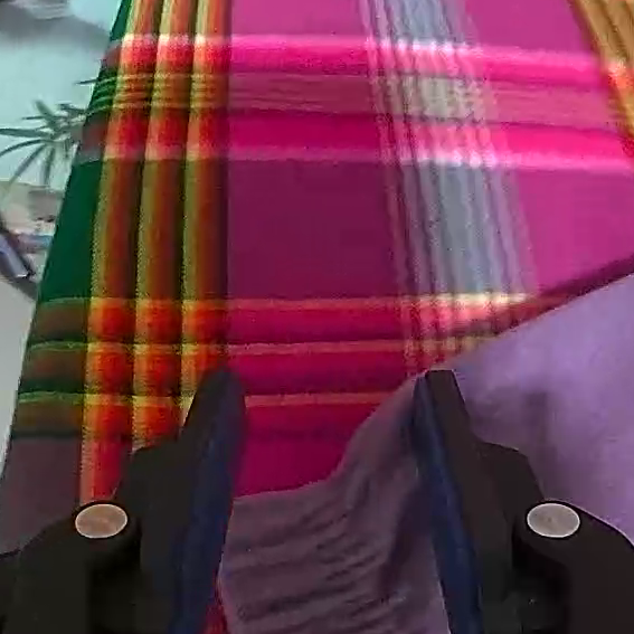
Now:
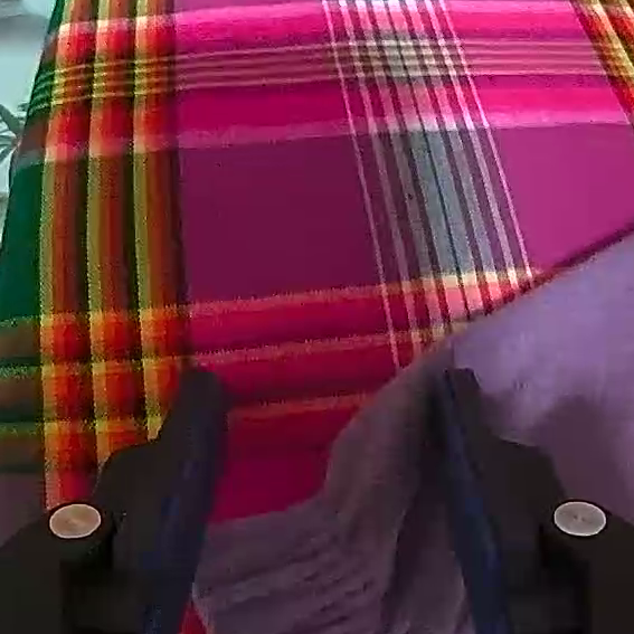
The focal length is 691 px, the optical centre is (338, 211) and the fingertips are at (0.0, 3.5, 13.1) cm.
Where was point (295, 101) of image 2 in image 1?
[335, 126]
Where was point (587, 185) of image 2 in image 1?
[594, 224]
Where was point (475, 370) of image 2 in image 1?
[461, 377]
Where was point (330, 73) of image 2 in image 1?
[369, 104]
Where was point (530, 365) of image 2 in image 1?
[529, 379]
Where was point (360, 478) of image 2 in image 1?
[365, 465]
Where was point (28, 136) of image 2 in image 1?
[87, 136]
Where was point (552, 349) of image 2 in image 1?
[551, 367]
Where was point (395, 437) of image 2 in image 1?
[397, 432]
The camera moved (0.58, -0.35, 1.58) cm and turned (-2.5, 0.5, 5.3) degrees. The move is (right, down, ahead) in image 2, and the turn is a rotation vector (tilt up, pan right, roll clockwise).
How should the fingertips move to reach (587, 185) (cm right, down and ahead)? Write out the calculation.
Same point in image 1: (594, 224)
Lens distortion: too large to triangulate
Estimated depth ≈ 15.6 cm
Right of the camera ≈ 5.9 cm
Down from the camera ≈ -0.6 cm
From the fingertips = (right, down, depth) - fingertips = (5.9, -0.6, 15.6) - (0.0, 3.5, 13.1) = (5.9, -4.1, 2.5) cm
Would the fingertips close on that exact spot? no
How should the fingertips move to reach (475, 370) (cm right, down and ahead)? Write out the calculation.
Same point in image 1: (461, 377)
Lens distortion: small
Without the rotation = (461, 377) rotated by (2.5, -0.5, -5.3) degrees = (467, 334)
Shift in y = 334 - 370 = -36 px
Pixels from centre = 334 - 211 = 123 px
Depth = (focal length · move down - pixels from centre · move ahead) / shift = (691 · (-0.35) - 123 · 1.58) / (-36) = (-241.85 - 194.34) / (-36) = -436.19 / (-36) = 12.1 cm
Right of the camera ≈ 2.5 cm
Down from the camera ≈ 2.9 cm
From the fingertips = (right, down, depth) - fingertips = (2.5, 2.9, 12.1) - (0.0, 3.5, 13.1) = (2.5, -0.6, -1.0) cm
Would the fingertips close on that exact spot? maybe
